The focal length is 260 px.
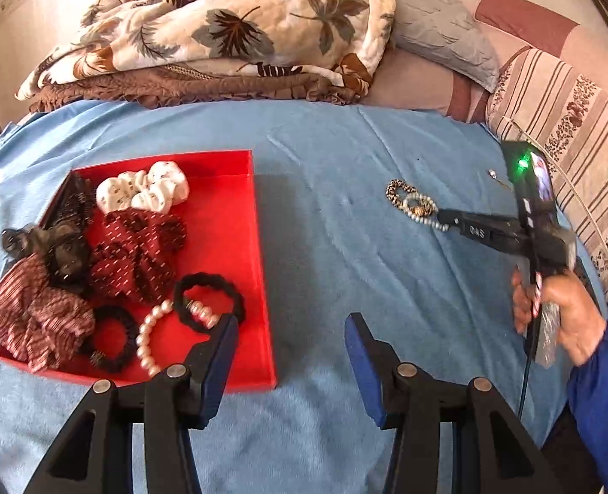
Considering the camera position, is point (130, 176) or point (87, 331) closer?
point (87, 331)

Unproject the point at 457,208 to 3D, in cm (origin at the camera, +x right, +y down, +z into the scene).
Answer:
(21.7, -5.4, 32.3)

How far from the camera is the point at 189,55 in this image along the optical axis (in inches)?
13.37

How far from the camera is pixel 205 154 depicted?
0.854 feet

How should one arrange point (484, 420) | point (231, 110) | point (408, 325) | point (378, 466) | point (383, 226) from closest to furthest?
point (484, 420) < point (378, 466) < point (408, 325) < point (383, 226) < point (231, 110)

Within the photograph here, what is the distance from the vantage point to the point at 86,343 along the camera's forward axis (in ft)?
0.468

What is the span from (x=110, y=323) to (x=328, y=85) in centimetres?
53.7

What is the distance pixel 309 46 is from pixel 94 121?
0.423 meters

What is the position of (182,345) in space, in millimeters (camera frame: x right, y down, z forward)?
(-88, 72, 168)

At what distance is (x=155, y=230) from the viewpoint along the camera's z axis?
0.187 metres

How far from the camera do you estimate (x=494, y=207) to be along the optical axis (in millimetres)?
347

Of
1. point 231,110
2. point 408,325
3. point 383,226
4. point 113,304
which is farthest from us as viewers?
point 231,110

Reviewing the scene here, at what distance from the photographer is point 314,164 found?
0.329 m

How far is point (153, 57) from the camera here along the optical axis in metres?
0.324

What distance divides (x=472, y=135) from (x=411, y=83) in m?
0.201

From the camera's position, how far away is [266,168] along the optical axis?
310 mm

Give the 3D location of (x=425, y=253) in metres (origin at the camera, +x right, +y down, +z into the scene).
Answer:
(0.132, 0.006, 0.266)

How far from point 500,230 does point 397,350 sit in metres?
0.138

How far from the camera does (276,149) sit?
33.9 cm

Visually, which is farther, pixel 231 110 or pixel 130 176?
pixel 231 110

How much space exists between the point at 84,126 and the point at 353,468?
0.599m

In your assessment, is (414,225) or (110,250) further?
(414,225)

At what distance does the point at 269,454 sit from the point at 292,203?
0.770ft
